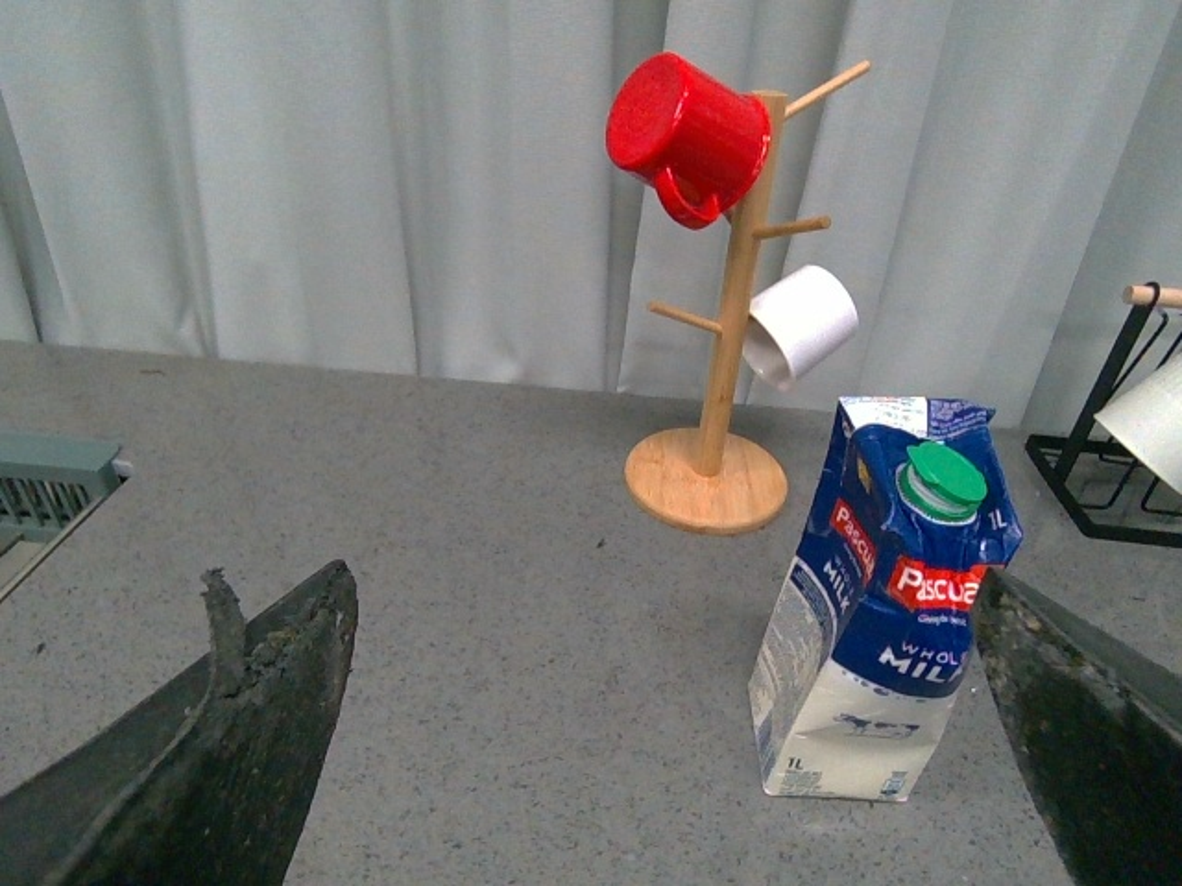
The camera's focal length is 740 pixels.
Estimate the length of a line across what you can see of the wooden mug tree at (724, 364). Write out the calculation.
True span ≈ 29.4 cm
Edges: (692, 530), (777, 94)
Apparent span = √((777 − 692)² + (530 − 94)²) = 444 px
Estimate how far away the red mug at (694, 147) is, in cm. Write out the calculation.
True span ≈ 9.4 cm
Edges: (613, 104), (755, 180)
Apparent span = √((755 − 613)² + (180 − 104)²) = 161 px
Distance = focal length × true span ÷ apparent span = 740 × 9.4 ÷ 161 = 43.2 cm
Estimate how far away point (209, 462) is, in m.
0.588
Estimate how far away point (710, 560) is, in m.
0.526
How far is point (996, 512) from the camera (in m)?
0.280
